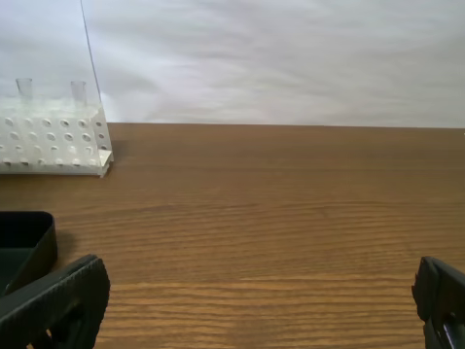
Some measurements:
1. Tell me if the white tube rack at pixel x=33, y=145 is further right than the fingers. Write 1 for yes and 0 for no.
0
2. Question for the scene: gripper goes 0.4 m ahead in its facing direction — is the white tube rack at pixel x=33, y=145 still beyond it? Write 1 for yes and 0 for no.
0
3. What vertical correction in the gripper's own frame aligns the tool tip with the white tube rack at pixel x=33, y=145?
0.087 m down
